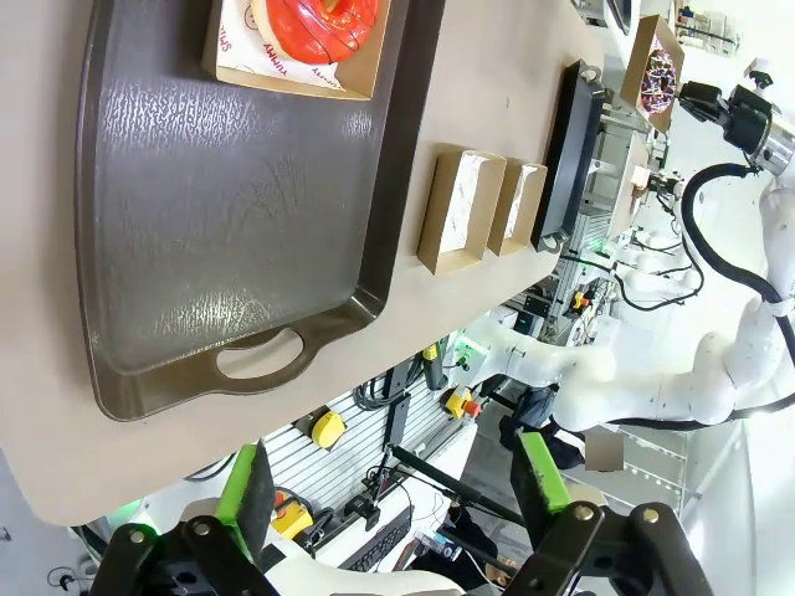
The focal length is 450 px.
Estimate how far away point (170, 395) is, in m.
0.274
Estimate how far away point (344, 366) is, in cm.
47.7
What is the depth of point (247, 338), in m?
0.341
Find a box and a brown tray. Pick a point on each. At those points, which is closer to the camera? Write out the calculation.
Box: at (478, 189), depth ≈ 57.9 cm
Brown tray: at (239, 220), depth ≈ 29.3 cm
Compare the depths: 29.3 < 57.9
Closer to the camera: brown tray
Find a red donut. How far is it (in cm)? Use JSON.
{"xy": [316, 31], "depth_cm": 23.3}
